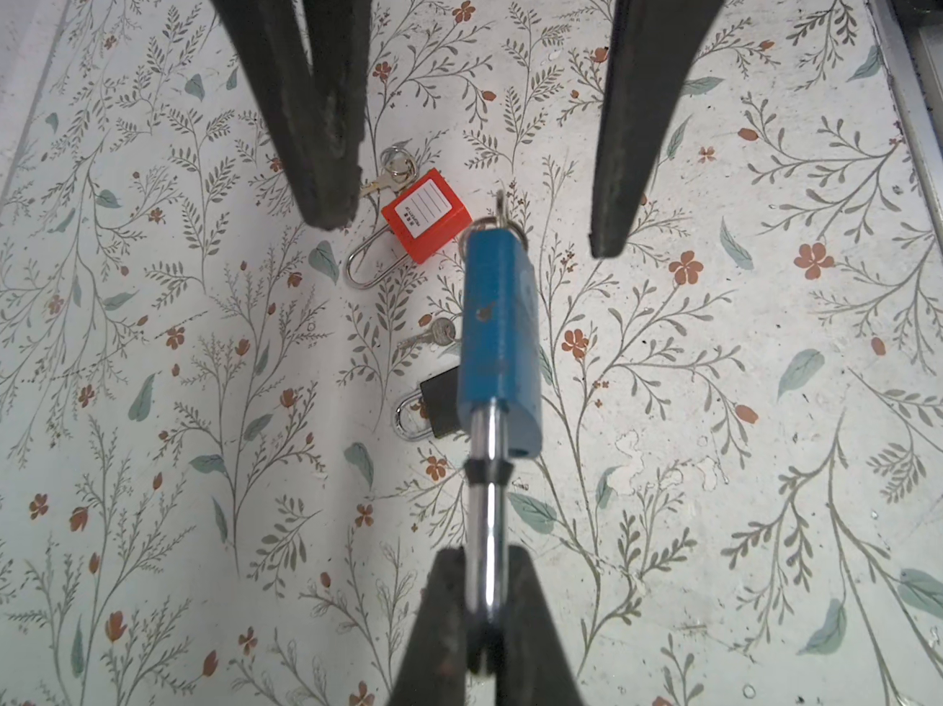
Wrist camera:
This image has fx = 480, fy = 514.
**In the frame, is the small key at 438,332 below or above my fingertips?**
above

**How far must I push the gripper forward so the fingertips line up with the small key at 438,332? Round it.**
approximately 20 cm

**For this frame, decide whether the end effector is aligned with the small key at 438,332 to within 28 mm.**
no

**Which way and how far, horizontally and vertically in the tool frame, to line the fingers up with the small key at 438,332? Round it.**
left 2 cm, then down 6 cm

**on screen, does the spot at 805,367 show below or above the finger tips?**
above

